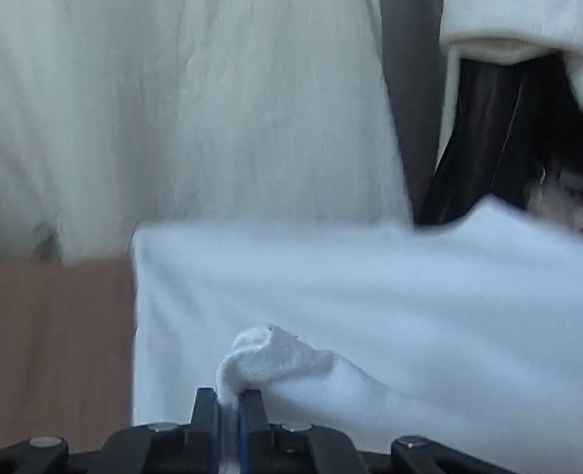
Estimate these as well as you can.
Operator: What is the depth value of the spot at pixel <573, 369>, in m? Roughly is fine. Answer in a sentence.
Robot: The spot at pixel <573, 369> appears at a camera distance of 0.36 meters.
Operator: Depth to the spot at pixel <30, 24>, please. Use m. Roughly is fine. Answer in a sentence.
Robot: The spot at pixel <30, 24> lies at roughly 0.55 meters from the camera.
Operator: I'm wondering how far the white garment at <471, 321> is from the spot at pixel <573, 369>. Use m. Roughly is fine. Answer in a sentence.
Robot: The segment joining the spot at pixel <573, 369> and the white garment at <471, 321> has a length of 0.09 meters.
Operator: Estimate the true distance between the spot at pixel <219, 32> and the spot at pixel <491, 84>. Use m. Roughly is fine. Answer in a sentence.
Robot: The distance separating the spot at pixel <219, 32> and the spot at pixel <491, 84> is roughly 0.46 meters.
